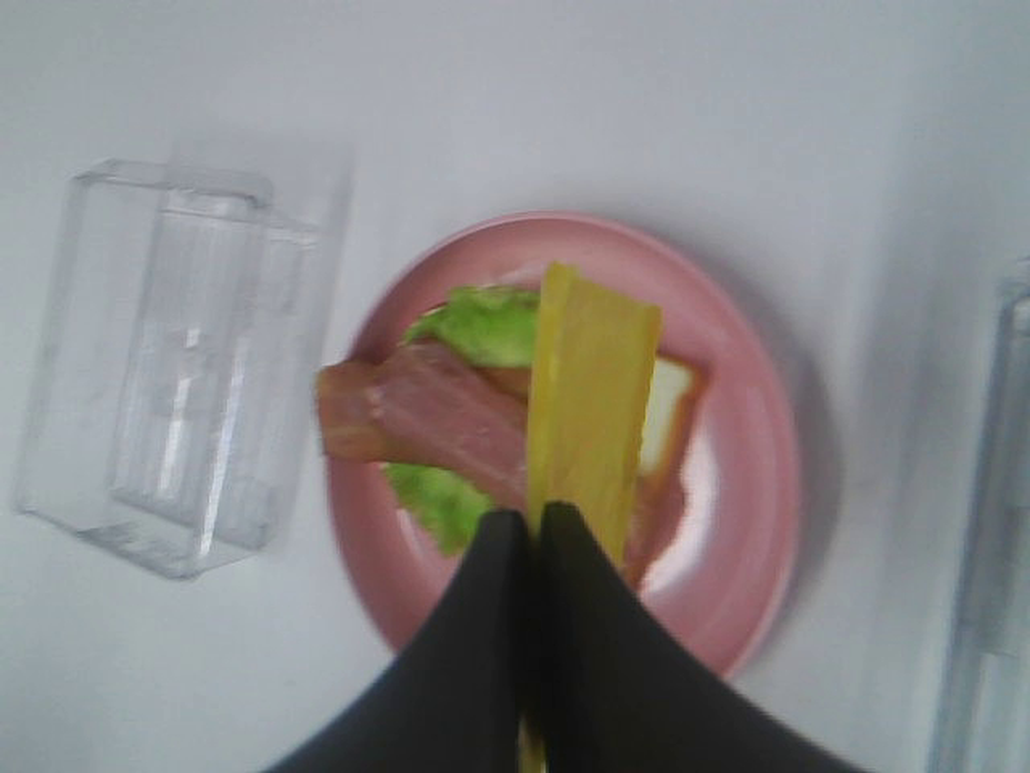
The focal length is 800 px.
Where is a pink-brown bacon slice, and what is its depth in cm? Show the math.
Location: (420, 409)
Opposite edges: (415, 463), (448, 349)
Size in the image = √((448 − 415)² + (463 − 349)²) = 119 px
Real size ≈ 5.1 cm
Distance from the camera = focal length × real size / size in the image = 800 × 5.1 / 119 = 34.3 cm
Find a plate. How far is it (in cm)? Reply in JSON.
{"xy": [713, 586], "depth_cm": 30.9}
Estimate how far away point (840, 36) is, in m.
0.32
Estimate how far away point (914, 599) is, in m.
0.29
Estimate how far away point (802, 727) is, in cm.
29.8
